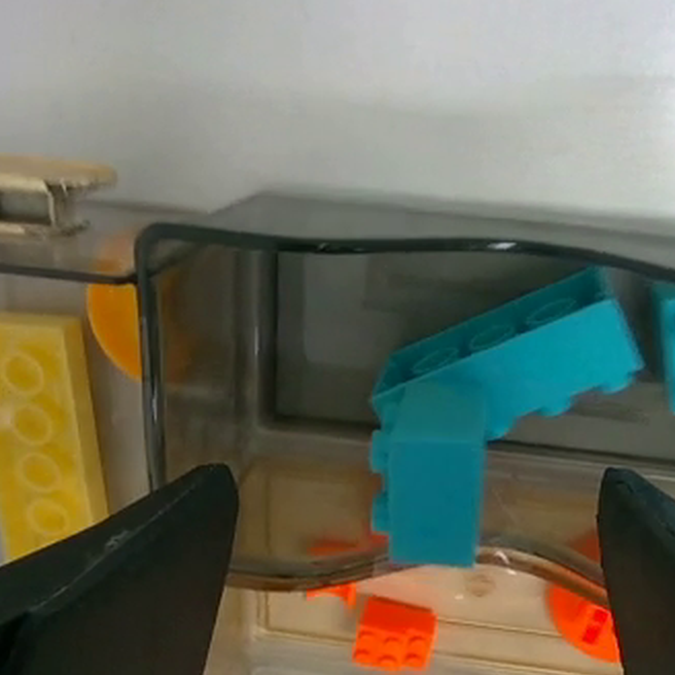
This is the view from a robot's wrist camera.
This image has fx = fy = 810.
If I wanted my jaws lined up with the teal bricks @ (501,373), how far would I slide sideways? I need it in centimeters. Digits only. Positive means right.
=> 2.0
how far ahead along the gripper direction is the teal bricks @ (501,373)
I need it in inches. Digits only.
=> 1.7
